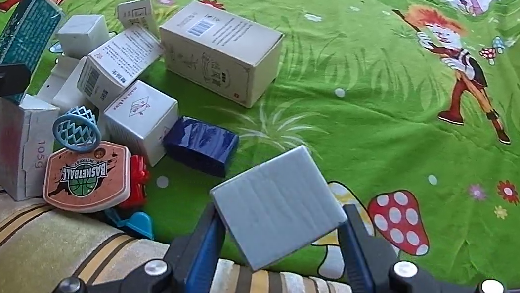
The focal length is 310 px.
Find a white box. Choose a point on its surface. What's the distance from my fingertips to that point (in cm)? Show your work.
Where the fingertips would meet: at (284, 214), depth ≈ 12.9 cm
White box: at (226, 54), depth ≈ 22.3 cm
Forward = object depth - fingertip depth = 22.3 - 12.9 = 9.4 cm
Right of the fingertips ≈ -4.3 cm
Down from the fingertips ≈ -9.4 cm
Distance = √(forward² + right² + down²) = √(9.4² + (-4.3)² + (-9.4)²) = 14.0 cm
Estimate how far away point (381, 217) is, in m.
0.224
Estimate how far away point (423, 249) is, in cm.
21.1
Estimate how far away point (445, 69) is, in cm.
34.7
